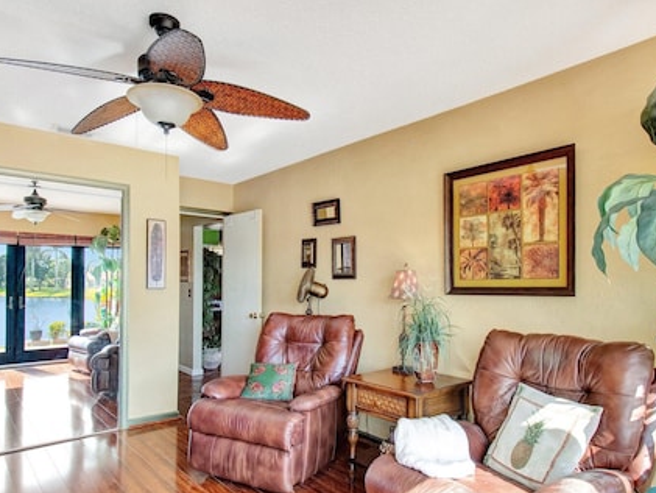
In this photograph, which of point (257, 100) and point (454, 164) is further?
point (454, 164)

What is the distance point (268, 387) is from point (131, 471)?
3.61 feet

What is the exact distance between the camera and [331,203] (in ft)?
13.4

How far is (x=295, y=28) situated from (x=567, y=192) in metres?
1.69

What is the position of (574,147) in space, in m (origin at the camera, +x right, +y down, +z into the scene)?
(1.36, -0.54, 2.48)

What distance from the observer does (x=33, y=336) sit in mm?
3745

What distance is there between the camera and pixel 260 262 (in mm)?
4848

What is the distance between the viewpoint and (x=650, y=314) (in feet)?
7.10

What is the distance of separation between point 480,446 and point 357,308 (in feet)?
5.88

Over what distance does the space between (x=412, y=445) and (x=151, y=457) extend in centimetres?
221

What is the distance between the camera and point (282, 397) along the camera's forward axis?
304cm

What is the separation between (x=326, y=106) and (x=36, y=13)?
5.49 feet

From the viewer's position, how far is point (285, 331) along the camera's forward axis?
3.56 m

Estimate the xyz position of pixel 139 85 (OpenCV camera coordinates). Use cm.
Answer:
(-81, -69, 195)

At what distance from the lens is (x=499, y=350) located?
232 centimetres

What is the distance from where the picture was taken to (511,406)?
83.0 inches

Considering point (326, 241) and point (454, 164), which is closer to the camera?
point (454, 164)

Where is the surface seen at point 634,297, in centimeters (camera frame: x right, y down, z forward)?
(156, 26, 222)

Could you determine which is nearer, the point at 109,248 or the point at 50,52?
the point at 50,52

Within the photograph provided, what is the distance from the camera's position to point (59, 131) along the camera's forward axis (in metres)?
3.69

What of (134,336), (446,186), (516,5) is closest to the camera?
(516,5)

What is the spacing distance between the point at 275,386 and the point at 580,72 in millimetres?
2695

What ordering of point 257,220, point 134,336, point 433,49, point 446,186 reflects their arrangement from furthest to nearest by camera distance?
point 257,220 → point 134,336 → point 446,186 → point 433,49
